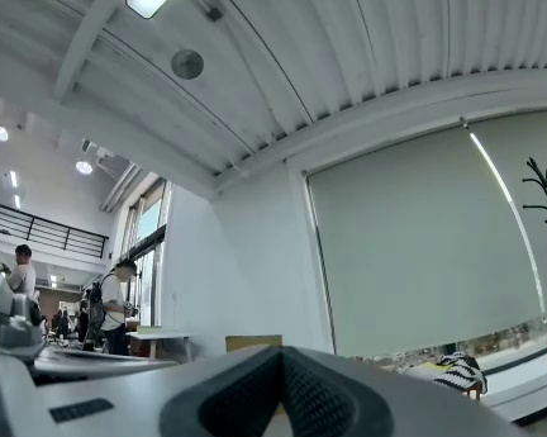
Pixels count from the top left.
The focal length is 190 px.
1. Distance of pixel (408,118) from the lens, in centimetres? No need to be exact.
about 156 cm
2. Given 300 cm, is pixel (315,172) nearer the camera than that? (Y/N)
Y
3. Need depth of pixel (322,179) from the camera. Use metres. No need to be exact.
about 1.98 m
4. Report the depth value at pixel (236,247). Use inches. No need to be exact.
about 80 in
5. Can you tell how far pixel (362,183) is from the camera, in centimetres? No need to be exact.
about 172 cm
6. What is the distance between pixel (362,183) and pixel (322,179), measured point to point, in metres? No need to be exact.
about 0.43 m
